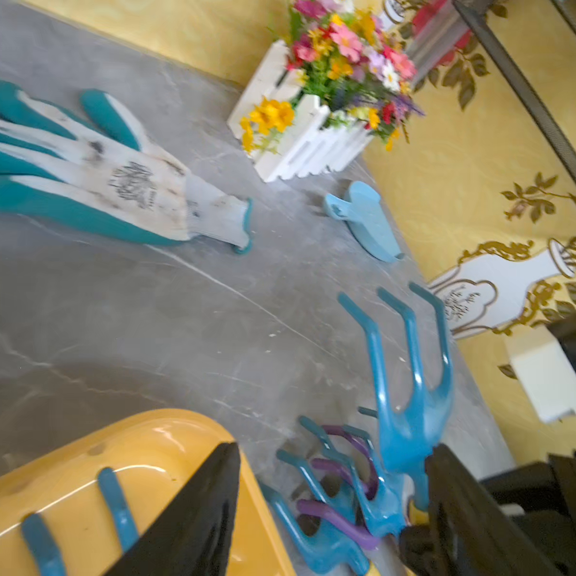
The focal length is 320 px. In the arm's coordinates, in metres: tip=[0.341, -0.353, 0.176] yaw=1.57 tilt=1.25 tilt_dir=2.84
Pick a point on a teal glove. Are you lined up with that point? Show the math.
Teal glove: pixel (47, 164)
Where the gripper would land if lowered vertically: (144, 507)
Gap right in the picture: about -0.132 m
Gap up in the picture: about 0.183 m
Picture right, in the arm's axes = (cos(yaw), sin(yaw)) = (cos(1.57), sin(1.57)) = (0.001, 1.000)
Picture up, in the arm's axes = (-sin(yaw), cos(yaw)) = (-1.000, 0.001)
Move = gap right * picture right + gap up * picture up = -0.132 * (0.001, 1.000) + 0.183 * (-1.000, 0.001) = (-0.183, -0.132) m
Target = tip + move = (0.341, -0.353) + (-0.183, -0.132) = (0.158, -0.485) m
Distance to move = sqrt((-0.183)^2 + (-0.132)^2) = 0.226 m
Lined up (within 0.02 m)? 0.226 >= 0.02, so no
